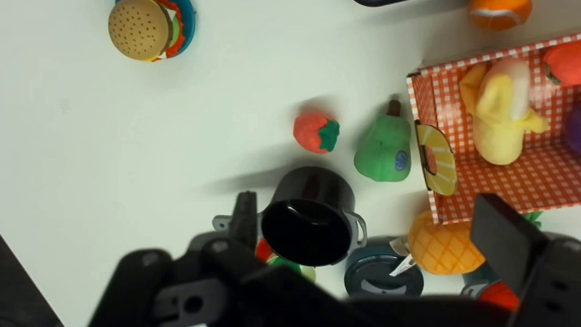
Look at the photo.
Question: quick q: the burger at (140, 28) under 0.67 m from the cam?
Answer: yes

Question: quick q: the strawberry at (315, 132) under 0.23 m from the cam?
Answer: no

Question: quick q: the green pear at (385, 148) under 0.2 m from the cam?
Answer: no

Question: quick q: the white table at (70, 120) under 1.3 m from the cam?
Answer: yes

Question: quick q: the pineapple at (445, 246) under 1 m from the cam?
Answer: yes

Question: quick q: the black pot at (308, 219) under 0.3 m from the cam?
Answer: no

